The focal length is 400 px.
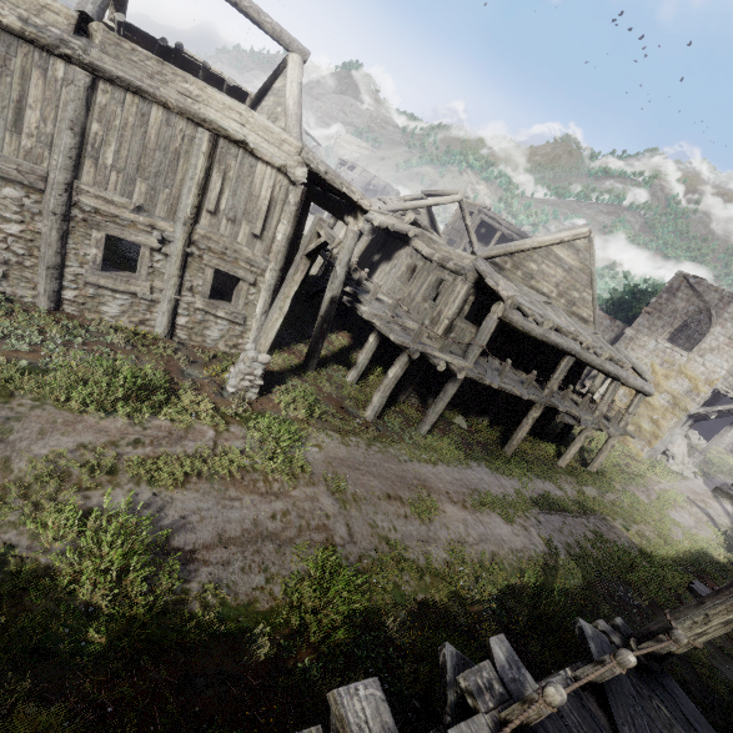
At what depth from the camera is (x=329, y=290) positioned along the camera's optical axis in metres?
12.3

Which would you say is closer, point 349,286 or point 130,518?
point 130,518

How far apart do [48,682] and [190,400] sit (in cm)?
533

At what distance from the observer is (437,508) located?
10.2 meters

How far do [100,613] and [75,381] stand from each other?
4260mm

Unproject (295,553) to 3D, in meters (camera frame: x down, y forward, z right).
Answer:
(3.18, 6.76, -1.21)

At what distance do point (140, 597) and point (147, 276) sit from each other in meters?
7.57

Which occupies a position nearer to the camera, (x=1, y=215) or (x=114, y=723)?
(x=114, y=723)

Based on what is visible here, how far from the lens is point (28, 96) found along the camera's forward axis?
757cm

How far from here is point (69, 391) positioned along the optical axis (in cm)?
733

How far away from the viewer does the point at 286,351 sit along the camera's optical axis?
45.5 feet

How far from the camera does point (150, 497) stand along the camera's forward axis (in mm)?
6274

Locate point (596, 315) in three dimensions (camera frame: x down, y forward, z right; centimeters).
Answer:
(-233, 1830, 1045)

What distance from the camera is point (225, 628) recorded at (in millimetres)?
5396

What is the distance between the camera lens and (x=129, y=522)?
5233 millimetres

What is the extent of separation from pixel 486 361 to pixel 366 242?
715 centimetres

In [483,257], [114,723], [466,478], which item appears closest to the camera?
[114,723]

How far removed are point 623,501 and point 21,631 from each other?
69.5ft

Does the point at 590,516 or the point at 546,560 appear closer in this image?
the point at 546,560

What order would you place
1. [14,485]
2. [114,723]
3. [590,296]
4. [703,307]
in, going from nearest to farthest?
1. [114,723]
2. [14,485]
3. [590,296]
4. [703,307]

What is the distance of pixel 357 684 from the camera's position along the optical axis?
3.73 meters

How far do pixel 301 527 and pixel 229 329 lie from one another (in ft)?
20.9

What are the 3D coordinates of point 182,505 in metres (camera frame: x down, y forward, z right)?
(2.25, 6.45, -2.99)
